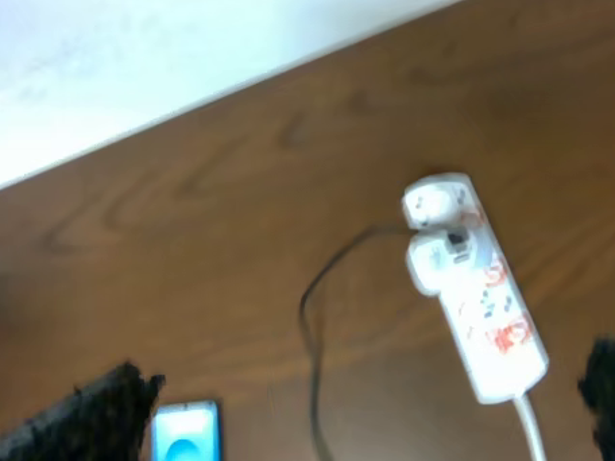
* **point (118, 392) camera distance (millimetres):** 89
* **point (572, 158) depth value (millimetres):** 410
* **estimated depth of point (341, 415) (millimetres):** 422
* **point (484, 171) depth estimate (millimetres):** 435
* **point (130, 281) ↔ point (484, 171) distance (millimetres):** 419
